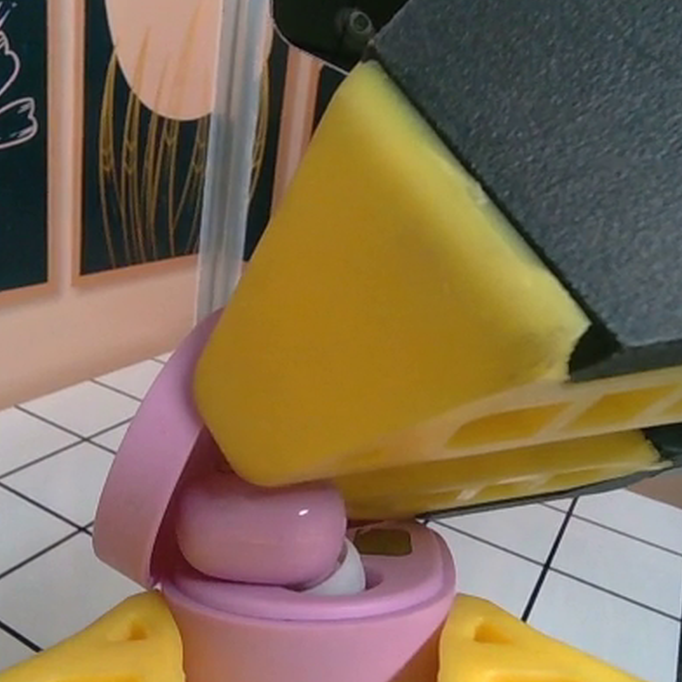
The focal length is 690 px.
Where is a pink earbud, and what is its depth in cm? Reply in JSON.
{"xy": [242, 531], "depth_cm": 7.9}
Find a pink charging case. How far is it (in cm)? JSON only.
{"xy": [287, 665], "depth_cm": 7.6}
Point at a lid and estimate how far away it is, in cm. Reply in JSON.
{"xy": [167, 447], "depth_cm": 7.9}
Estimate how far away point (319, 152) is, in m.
0.063
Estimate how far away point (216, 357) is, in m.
0.075
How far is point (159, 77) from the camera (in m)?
0.736
